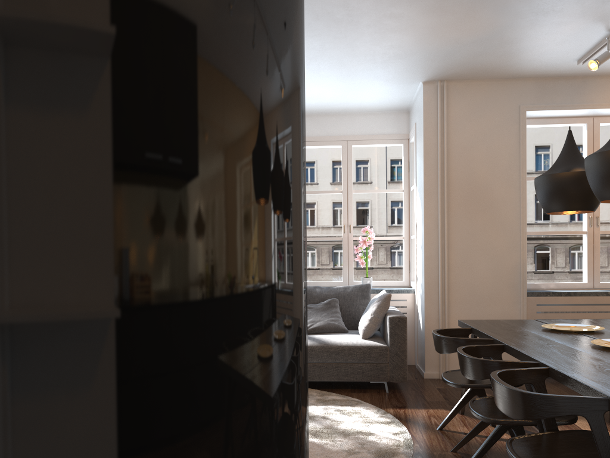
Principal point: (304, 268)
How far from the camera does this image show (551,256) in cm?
4801

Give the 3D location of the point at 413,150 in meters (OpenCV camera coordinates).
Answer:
(3.05, -3.33, 14.86)

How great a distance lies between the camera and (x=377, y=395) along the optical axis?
4.38m

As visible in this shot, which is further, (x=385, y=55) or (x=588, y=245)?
(x=588, y=245)

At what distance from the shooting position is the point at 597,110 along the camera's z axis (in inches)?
192

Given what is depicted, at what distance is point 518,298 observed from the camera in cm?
492

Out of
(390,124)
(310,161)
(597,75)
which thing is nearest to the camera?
(597,75)

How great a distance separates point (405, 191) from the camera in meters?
5.91

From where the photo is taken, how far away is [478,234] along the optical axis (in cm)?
494

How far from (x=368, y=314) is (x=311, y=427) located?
1.46m

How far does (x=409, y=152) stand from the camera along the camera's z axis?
5876mm

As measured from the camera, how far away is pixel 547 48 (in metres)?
4.17

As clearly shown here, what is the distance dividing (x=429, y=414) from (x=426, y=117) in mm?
2729

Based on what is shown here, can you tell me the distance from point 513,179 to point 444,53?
54.7 inches

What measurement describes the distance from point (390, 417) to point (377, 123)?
3.46 metres

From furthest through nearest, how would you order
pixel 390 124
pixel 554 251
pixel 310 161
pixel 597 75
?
pixel 310 161
pixel 554 251
pixel 390 124
pixel 597 75

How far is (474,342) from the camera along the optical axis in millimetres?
3043

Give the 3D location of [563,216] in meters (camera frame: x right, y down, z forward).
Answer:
(23.50, -4.71, 47.83)

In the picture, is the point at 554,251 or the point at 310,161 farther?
the point at 310,161

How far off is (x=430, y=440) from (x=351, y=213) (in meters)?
3.17

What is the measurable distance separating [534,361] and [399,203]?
187 ft

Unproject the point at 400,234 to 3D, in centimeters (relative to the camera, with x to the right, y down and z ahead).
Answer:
(1046, -380, 5800)
